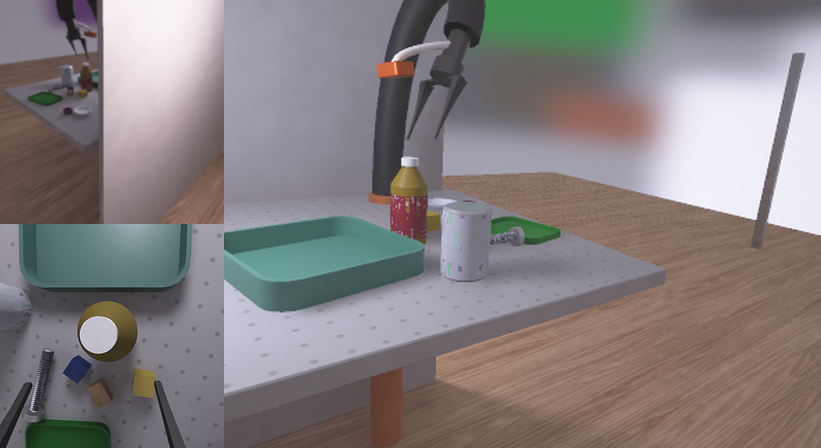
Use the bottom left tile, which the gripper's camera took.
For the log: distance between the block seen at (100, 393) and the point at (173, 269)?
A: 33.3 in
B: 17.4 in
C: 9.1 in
C
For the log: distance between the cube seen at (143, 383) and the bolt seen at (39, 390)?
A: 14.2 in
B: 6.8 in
B
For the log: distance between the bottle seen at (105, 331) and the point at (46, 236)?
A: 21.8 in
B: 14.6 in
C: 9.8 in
C
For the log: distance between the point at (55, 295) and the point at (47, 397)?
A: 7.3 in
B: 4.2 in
A
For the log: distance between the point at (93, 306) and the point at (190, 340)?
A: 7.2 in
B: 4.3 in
A
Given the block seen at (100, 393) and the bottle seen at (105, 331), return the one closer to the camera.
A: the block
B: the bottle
B
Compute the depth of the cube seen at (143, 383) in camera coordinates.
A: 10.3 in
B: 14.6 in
A
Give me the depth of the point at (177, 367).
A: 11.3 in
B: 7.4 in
A
